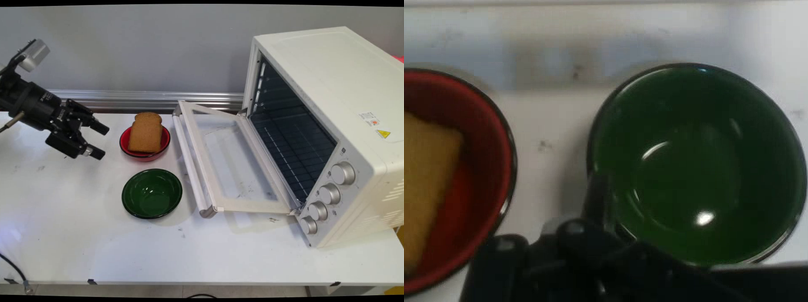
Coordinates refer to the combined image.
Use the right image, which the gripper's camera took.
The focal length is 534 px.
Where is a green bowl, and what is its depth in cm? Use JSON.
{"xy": [699, 162], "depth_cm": 42.5}
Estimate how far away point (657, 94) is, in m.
0.411
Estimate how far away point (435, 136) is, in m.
0.372
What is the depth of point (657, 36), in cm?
48.7
